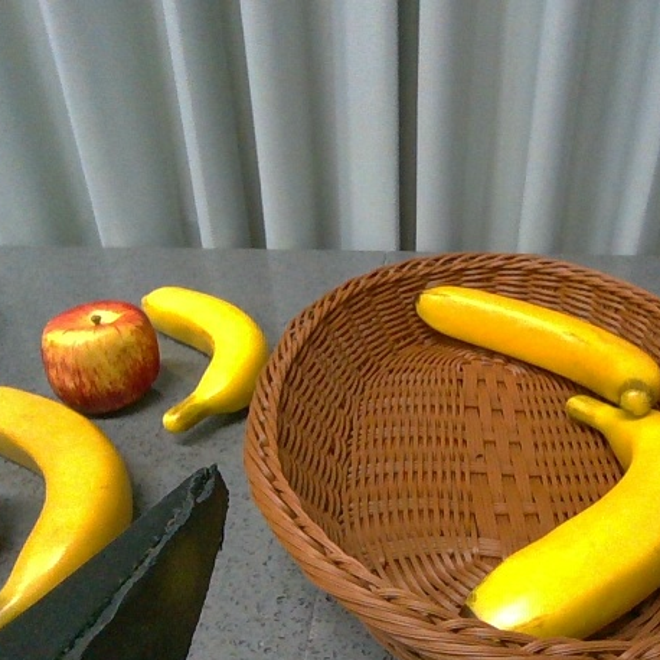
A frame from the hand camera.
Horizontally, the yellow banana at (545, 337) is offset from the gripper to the right.
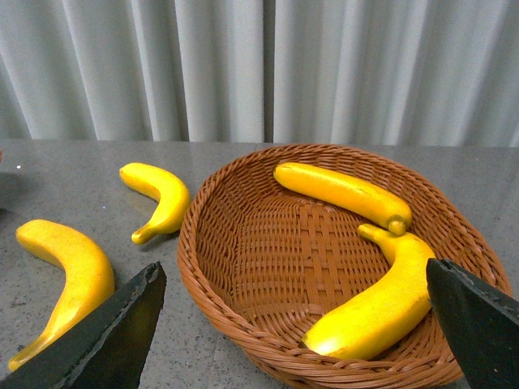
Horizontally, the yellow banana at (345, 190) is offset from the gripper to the right.
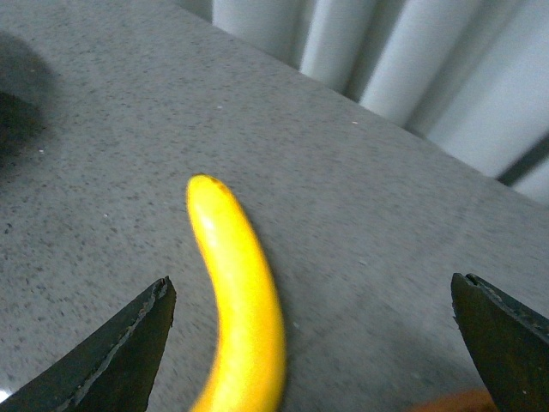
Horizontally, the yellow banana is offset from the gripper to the left.
